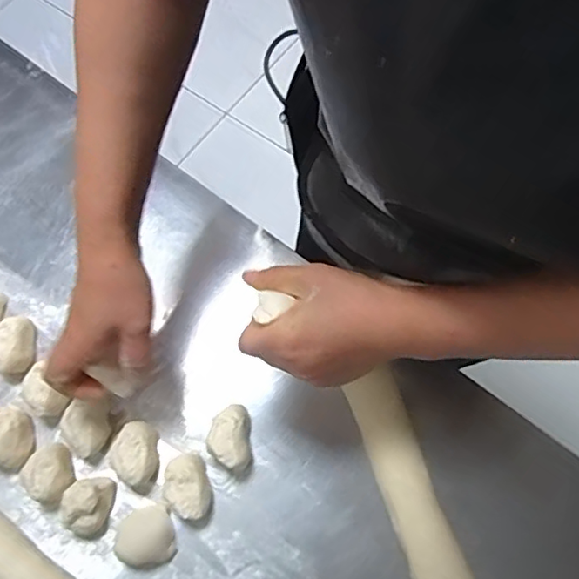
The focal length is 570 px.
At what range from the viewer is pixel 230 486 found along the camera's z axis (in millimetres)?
522

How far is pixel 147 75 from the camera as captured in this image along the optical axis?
407mm

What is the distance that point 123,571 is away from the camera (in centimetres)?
49.0

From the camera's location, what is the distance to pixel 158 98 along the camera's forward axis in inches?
16.75

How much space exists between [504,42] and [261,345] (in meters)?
0.247

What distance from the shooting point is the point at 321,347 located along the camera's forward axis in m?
0.386

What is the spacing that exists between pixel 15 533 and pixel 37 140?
41.3 cm

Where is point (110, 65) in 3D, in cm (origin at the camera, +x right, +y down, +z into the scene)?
(-12.0, -15.0, 39.2)

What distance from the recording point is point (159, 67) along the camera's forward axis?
413mm

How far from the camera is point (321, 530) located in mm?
507

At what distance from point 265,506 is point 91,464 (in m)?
0.168

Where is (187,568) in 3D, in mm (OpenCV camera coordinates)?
(-89, 245, 495)

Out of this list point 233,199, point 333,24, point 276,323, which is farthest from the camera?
point 233,199

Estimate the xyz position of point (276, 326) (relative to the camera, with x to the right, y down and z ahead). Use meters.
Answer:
(-0.009, 0.025, 0.394)

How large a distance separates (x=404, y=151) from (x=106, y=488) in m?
0.396

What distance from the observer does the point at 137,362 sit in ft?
1.467

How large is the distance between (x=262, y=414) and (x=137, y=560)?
167 millimetres

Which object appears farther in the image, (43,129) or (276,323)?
(43,129)

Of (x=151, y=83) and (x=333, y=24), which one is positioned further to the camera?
(x=151, y=83)

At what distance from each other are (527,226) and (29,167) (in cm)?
55.3

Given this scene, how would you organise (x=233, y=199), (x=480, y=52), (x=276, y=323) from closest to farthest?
(x=480, y=52) < (x=276, y=323) < (x=233, y=199)

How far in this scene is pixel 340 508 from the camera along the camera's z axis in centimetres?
51.5
